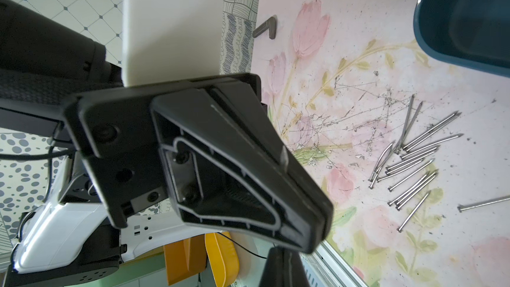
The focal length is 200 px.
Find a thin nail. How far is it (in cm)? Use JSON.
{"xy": [426, 196], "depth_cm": 26.6}
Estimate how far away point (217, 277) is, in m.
0.835
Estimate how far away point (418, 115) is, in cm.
27.0
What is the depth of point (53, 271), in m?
0.275
